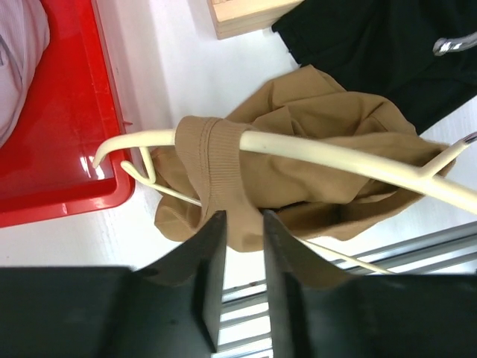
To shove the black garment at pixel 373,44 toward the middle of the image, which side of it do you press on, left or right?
right
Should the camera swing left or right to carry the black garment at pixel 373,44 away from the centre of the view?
left
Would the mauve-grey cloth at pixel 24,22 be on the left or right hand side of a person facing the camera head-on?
right
